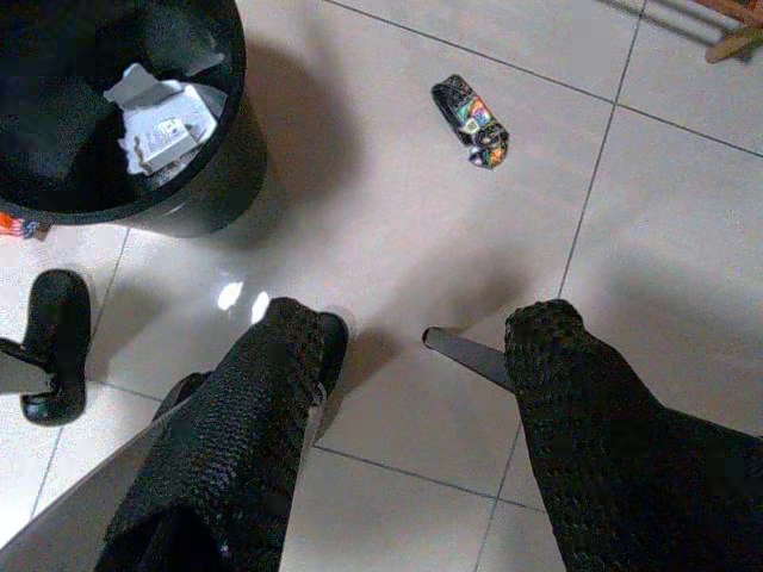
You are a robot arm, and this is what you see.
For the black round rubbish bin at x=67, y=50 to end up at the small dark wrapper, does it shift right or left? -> right
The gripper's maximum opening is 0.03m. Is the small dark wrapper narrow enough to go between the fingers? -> no
